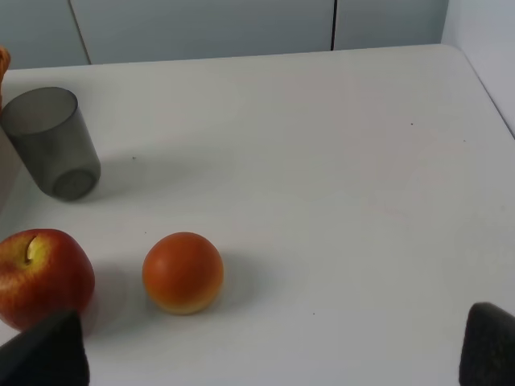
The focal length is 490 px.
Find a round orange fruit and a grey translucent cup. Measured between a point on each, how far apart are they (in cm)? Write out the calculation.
Round orange fruit: at (183, 273), depth ≈ 38.9 cm
Grey translucent cup: at (52, 145), depth ≈ 45.5 cm
Gap across the image ≈ 16.8 cm
Depth gap = 45.5 − 38.9 = 6.6 cm
Total distance = √(gap across the image² + depth gap²) = √(16.8² + 6.6²) = 18.0 cm
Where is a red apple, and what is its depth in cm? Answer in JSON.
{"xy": [40, 277], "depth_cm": 36.4}
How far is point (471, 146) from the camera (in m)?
0.547
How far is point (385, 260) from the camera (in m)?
0.450
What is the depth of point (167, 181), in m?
0.522
